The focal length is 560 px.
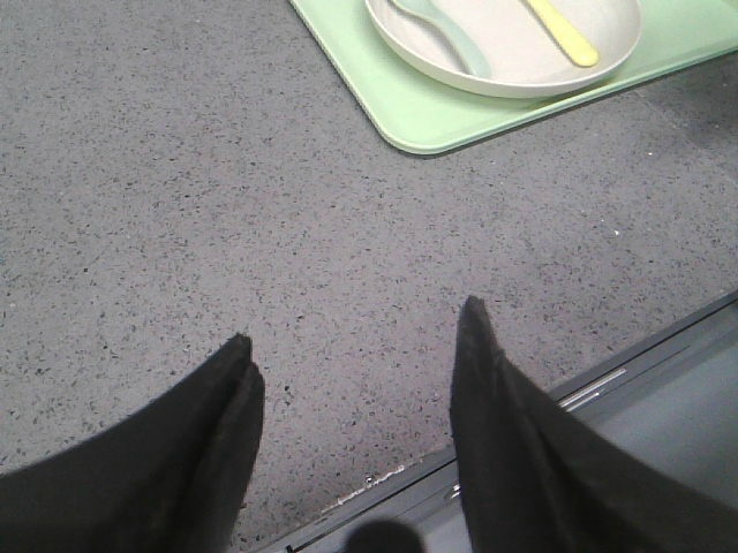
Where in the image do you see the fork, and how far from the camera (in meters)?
(563, 33), 0.465 meters

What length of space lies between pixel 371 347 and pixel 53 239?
0.202m

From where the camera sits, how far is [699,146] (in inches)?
16.23

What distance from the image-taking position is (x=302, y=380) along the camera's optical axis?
0.993 feet

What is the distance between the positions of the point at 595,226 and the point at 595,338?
0.265 ft

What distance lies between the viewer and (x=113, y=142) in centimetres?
38.7

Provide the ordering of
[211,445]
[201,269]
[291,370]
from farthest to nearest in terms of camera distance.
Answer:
[201,269] > [291,370] > [211,445]

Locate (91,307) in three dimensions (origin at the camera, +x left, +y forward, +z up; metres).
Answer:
(0.156, 0.319, -0.031)

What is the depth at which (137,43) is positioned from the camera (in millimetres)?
444

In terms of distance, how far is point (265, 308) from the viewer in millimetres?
325

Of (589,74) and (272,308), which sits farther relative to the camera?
(589,74)

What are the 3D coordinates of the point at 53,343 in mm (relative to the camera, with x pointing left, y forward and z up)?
(170, 306, -50)

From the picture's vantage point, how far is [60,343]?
307 millimetres

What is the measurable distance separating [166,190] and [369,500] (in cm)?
22.6

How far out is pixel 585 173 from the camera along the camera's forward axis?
394mm

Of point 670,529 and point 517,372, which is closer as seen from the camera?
point 670,529

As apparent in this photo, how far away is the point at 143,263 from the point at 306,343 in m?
0.110

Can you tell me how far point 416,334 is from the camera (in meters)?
0.321
